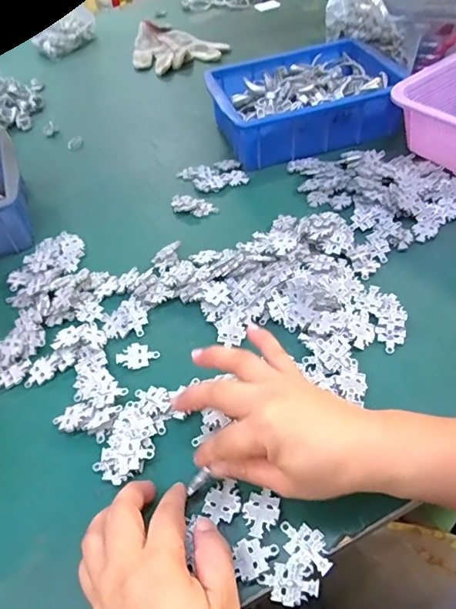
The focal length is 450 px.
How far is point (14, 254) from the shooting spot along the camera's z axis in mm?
521

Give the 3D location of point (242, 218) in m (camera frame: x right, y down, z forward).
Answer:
(0.017, -0.102, 0.530)

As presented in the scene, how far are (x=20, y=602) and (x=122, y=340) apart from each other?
209mm

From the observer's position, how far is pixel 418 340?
0.394m

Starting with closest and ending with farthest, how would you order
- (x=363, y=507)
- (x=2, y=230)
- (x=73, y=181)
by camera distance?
(x=363, y=507) < (x=2, y=230) < (x=73, y=181)

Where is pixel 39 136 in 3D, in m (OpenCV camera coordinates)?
(-0.300, -0.268, 0.711)

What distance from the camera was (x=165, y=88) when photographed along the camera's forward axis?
2.548 ft

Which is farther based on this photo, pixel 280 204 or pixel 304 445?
pixel 280 204

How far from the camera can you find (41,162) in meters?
0.651

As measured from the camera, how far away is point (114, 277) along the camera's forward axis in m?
0.476

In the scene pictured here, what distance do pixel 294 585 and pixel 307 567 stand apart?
0.013 m

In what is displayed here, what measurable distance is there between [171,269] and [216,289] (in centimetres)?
6.3

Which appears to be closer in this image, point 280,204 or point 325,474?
point 325,474

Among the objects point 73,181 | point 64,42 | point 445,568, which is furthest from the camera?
point 64,42

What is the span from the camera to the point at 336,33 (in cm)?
67.3

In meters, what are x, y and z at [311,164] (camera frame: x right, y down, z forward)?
(0.107, -0.179, 0.572)

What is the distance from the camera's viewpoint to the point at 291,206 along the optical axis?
0.534 meters

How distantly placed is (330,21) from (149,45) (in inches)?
14.71

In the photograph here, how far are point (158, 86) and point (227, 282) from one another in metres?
0.505

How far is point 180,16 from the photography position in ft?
3.224

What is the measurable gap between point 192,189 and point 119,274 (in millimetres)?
163

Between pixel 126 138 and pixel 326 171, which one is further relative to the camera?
pixel 126 138

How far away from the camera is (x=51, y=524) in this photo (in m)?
0.321
